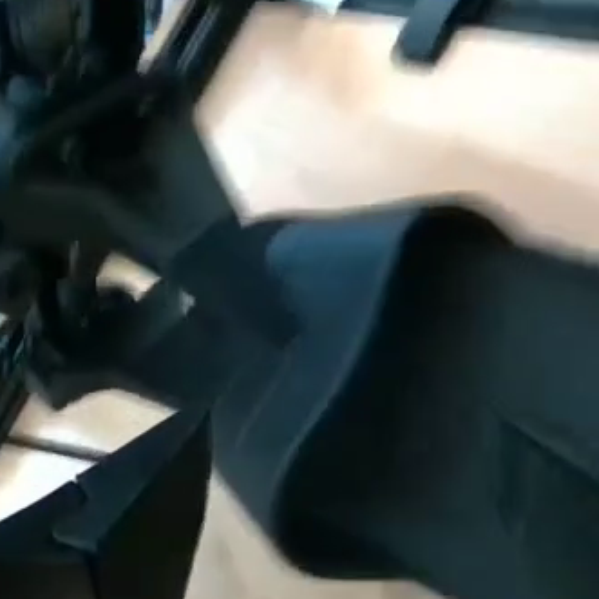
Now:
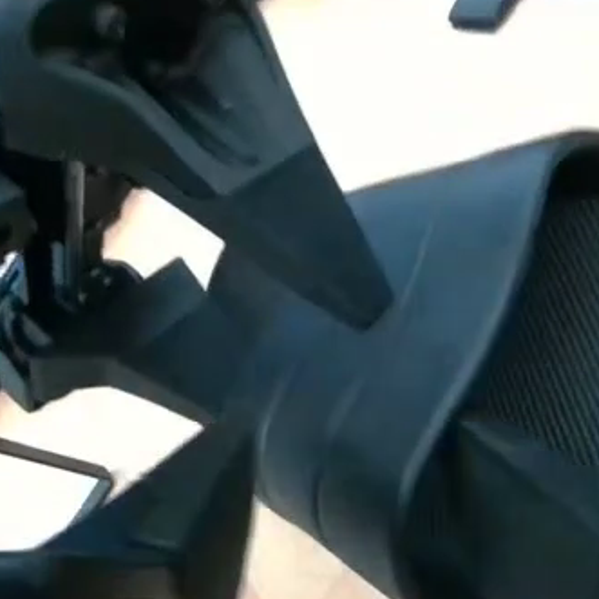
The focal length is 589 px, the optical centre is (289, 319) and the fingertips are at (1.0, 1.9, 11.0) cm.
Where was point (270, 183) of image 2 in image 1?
[196, 251]
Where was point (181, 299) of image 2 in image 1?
[164, 316]
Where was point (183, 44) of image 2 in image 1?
[134, 143]
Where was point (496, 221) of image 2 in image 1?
[362, 272]
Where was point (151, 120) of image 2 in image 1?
[108, 213]
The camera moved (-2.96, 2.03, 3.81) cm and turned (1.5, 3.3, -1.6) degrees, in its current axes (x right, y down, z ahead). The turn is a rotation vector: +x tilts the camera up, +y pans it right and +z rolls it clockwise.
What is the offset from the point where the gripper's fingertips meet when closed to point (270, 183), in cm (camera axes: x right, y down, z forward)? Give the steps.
Same point in image 1: (196, 251)
Lens distortion: small
Without the rotation = (196, 251) rotated by (-1.5, -3.3, 1.6) degrees = (163, 263)
Shift in x = 163 - 270 = -107 px
Pixels from centre = 163 - 289 = -126 px
Depth = (focal length × move right - pixels from centre × move ahead) / shift = (589 × (-2.96) - (-126) × 3.81) / (-107) = (-1743.44 - (-480.06)) / (-107) = -1263.38 / (-107) = 11.8 cm
Right of the camera = (x - centre x) × depth / focal length = (270 - 289) × 11.8 / 589 = -0.4 cm
Down from the camera = (y - centre y) × depth / focal length = (183 - 319) × 11.8 / 589 = -2.7 cm
Offset = (right, down, depth) - fingertips = (-0.4, -2.7, 11.8) - (1.0, 1.9, 11.0) = (-1.4, -4.6, 0.8) cm
If I closed now, would that point be between the fingertips? no
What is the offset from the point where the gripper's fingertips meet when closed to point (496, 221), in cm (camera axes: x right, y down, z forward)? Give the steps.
Same point in image 1: (362, 272)
Lens distortion: small
Without the rotation = (362, 272) rotated by (-1.5, -3.3, 1.6) degrees = (329, 289)
Shift in x = 329 - 496 = -167 px
Pixels from centre = 329 - 289 = 40 px
Depth = (focal length × move right - pixels from centre × move ahead) / shift = (589 × (-2.96) - 40 × 3.81) / (-167) = (-1743.44 - 152.4) / (-167) = -1895.84 / (-167) = 11.4 cm
Right of the camera = (x - centre x) × depth / focal length = (496 - 289) × 11.4 / 589 = 4.0 cm
Down from the camera = (y - centre y) × depth / focal length = (221 - 319) × 11.4 / 589 = -1.9 cm
Offset = (right, down, depth) - fingertips = (4.0, -1.9, 11.4) - (1.0, 1.9, 11.0) = (3.0, -3.8, 0.4) cm
If I closed now, would that point be between the fingertips? no
